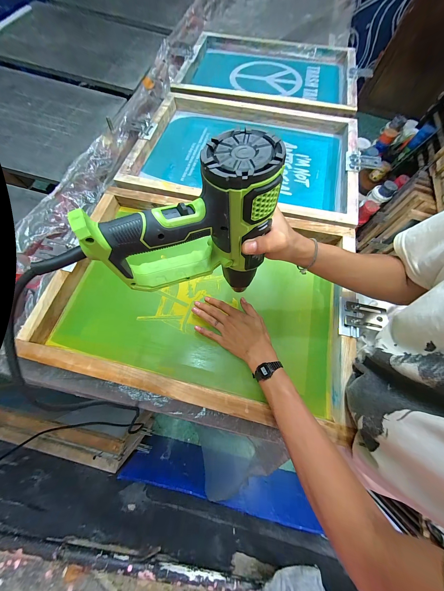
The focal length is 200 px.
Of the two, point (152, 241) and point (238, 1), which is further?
point (238, 1)

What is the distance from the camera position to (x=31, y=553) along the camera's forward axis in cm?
38.6

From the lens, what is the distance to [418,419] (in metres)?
0.20

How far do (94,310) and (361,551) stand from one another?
538mm

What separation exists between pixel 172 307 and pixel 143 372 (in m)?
0.15

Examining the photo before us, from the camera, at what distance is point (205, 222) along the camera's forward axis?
208 mm

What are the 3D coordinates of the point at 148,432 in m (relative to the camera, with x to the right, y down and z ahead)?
(-0.340, 0.635, 0.925)

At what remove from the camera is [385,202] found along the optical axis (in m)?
1.31

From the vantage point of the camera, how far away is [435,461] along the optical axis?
180 mm

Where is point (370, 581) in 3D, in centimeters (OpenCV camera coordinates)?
(13.9, 26.7, 18.7)

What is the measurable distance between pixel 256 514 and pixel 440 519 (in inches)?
28.49

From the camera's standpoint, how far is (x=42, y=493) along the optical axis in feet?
1.68

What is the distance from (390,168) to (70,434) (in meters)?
2.34

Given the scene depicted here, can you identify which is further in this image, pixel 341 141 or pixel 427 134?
pixel 427 134

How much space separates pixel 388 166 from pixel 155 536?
2219 millimetres

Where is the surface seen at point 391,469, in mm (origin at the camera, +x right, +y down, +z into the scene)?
(190, 196, 225)

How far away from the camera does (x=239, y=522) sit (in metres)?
0.60

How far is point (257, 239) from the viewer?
227mm

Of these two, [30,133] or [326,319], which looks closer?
[326,319]

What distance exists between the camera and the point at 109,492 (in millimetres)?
581

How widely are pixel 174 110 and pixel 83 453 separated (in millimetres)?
1234

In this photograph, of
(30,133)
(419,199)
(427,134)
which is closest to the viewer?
(30,133)

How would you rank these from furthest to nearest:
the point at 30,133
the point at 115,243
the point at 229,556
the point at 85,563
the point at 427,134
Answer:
the point at 427,134
the point at 30,133
the point at 229,556
the point at 85,563
the point at 115,243
